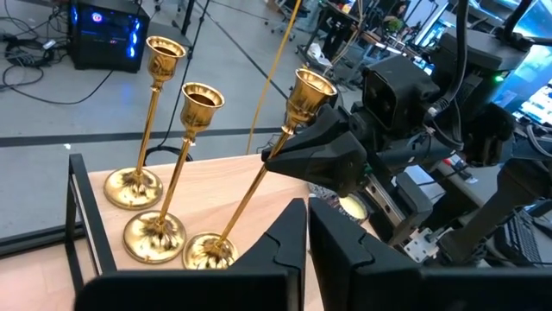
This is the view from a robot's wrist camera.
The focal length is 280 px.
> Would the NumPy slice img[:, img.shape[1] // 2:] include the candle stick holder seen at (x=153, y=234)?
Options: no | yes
no
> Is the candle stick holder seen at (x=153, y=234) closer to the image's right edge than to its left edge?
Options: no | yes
no
